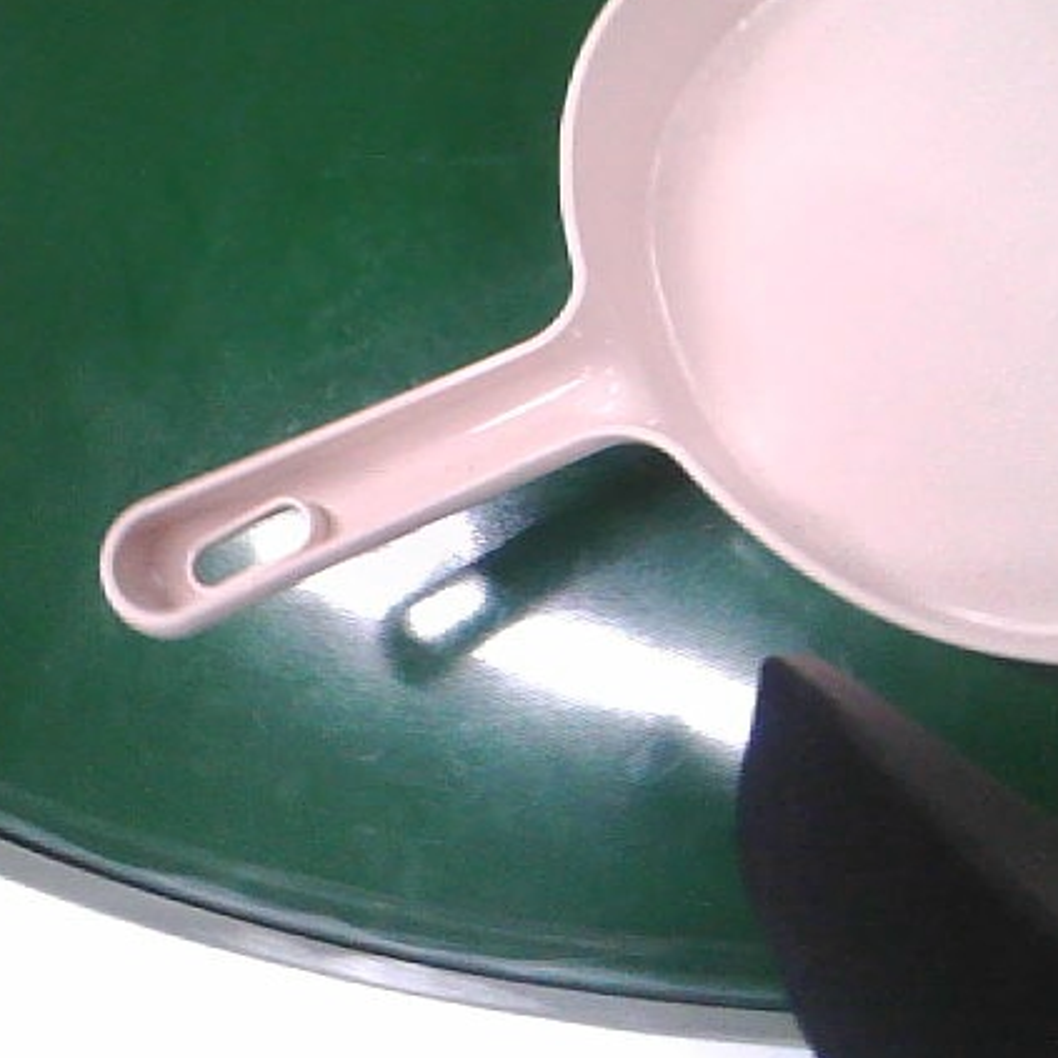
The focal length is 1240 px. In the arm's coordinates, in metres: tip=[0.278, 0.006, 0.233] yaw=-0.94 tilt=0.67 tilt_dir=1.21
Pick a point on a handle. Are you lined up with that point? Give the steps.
Handle: at (486, 428)
Going straight down, the gripper lands at: (683, 682)
Error right in the picture ≈ -0.031 m
Error up in the picture ≈ 0.056 m
Picture right, in the arm's axes = (cos(yaw), sin(yaw)) = (cos(-0.94), sin(-0.94)) = (0.590, -0.808)
Picture up, in the arm's axes = (-sin(yaw), cos(yaw)) = (0.808, 0.590)
Move = error right × picture right + error up × picture up = -0.031 × (0.590, -0.808) + 0.056 × (0.808, 0.590) = (0.027, 0.058) m
Goal = tip + move = (0.278, 0.006) + (0.027, 0.058) = (0.305, 0.064) m
Length of the move = √(0.027² + 0.058²) = 0.064 m
Lined up (within 0.02 m)? 0.064 ≥ 0.02, so no
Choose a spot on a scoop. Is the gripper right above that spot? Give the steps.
Scoop: at (886, 146)
Going straight down, the gripper lands at: (683, 682)
Error right in the picture ≈ 0.056 m
Error up in the picture ≈ 0.140 m
Picture right, in the arm's axes = (cos(yaw), sin(yaw)) = (cos(-0.94), sin(-0.94)) = (0.590, -0.808)
Picture up, in the arm's axes = (-sin(yaw), cos(yaw)) = (0.808, 0.590)
Move = error right × picture right + error up × picture up = 0.056 × (0.590, -0.808) + 0.140 × (0.808, 0.590) = (0.146, 0.037) m
Goal = tip + move = (0.278, 0.006) + (0.146, 0.037) = (0.424, 0.043) m
Length of the move = √(0.146² + 0.037²) = 0.151 m
Lined up (within 0.02 m)? 0.151 ≥ 0.02, so no
